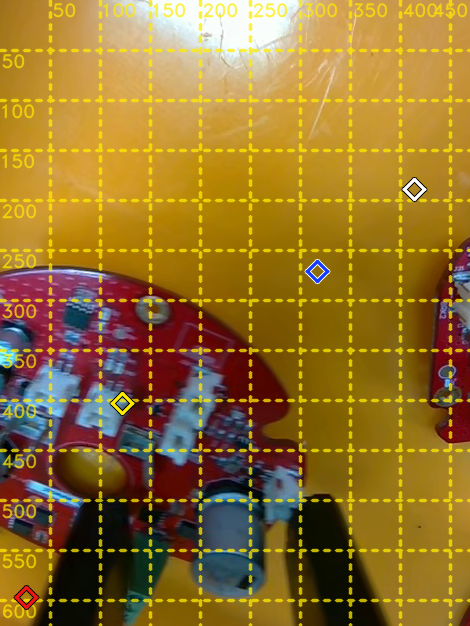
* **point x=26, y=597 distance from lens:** 13.0 cm
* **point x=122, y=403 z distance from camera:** 8.9 cm
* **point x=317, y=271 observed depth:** 9.4 cm
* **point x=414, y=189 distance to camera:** 8.8 cm
